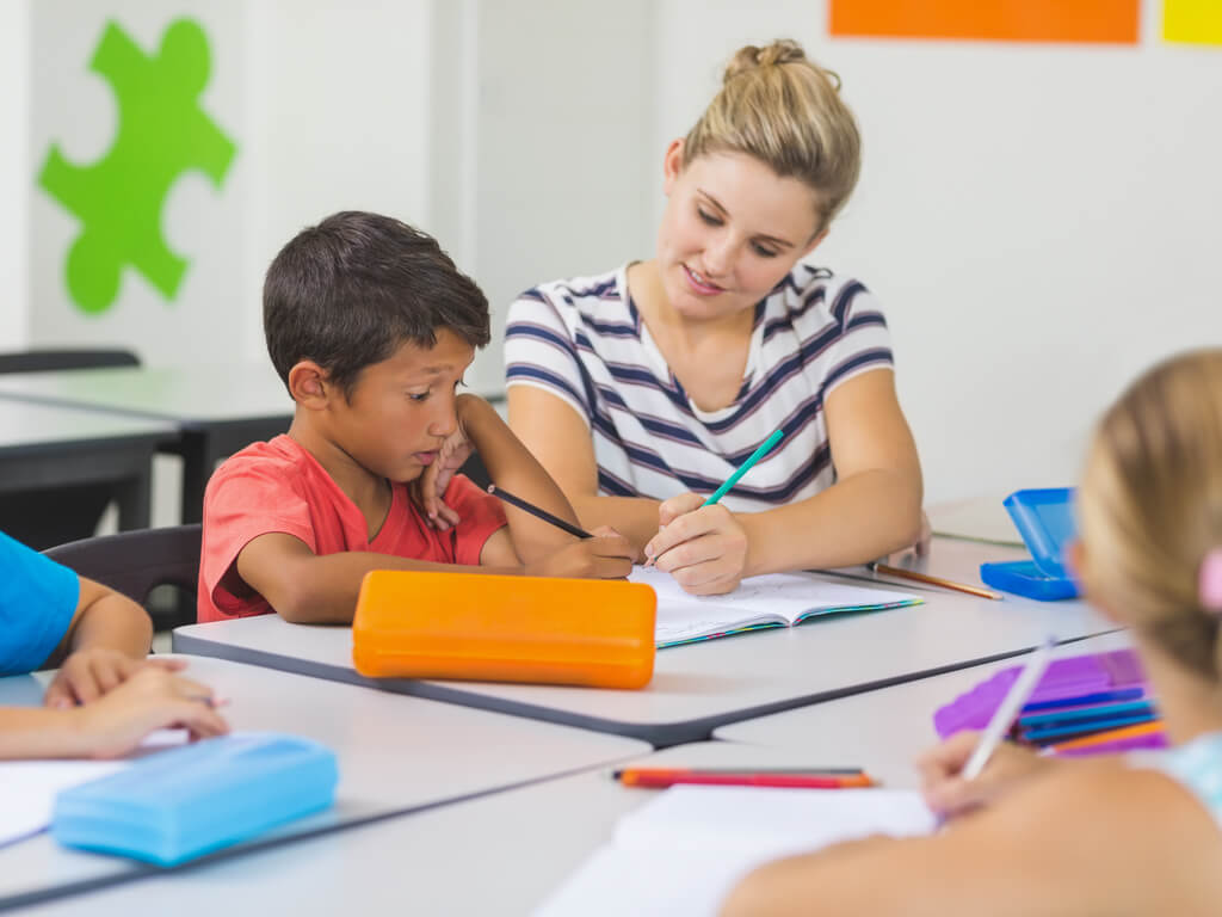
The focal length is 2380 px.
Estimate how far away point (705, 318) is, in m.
2.506
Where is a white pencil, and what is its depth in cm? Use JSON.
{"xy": [1010, 708], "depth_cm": 133.9}
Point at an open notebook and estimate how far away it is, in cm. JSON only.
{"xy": [755, 604], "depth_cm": 202.5}
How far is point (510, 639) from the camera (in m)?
1.686
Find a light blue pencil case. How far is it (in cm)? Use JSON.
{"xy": [198, 797], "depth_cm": 133.4}
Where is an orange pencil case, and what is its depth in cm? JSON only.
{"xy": [504, 628], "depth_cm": 169.0}
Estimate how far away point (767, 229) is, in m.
2.354
